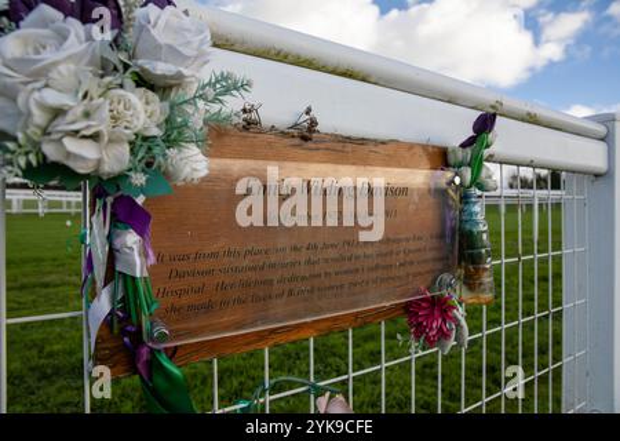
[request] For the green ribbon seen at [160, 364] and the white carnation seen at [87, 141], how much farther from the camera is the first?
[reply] Approximately 143 mm.
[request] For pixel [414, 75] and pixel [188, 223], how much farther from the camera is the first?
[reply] Approximately 295 mm.
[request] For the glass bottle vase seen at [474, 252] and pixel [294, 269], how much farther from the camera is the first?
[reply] Approximately 231 mm.
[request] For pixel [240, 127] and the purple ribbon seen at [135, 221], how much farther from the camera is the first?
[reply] Approximately 127 mm.
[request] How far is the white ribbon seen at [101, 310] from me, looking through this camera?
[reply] It's 805 mm away.
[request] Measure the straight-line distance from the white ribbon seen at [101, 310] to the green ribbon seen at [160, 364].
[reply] Looks like 89 mm.
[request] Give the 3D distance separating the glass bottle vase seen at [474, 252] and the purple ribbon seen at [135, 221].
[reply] Roughly 615 mm.
